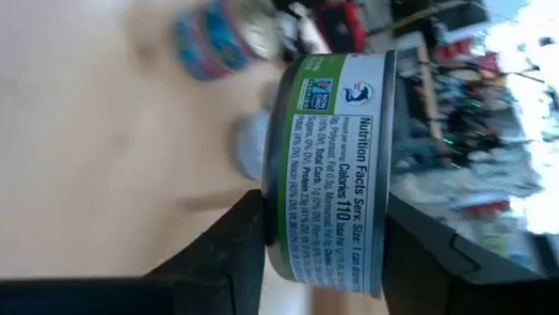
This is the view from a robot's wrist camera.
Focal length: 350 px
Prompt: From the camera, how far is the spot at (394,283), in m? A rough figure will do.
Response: ~0.08 m

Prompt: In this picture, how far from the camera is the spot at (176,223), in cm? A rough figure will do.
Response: ~32 cm

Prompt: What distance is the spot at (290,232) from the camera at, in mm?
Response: ~97 mm

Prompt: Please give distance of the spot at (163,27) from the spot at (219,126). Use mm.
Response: ~120 mm

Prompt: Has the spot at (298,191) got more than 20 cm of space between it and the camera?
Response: no

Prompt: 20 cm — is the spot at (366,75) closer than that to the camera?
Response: yes

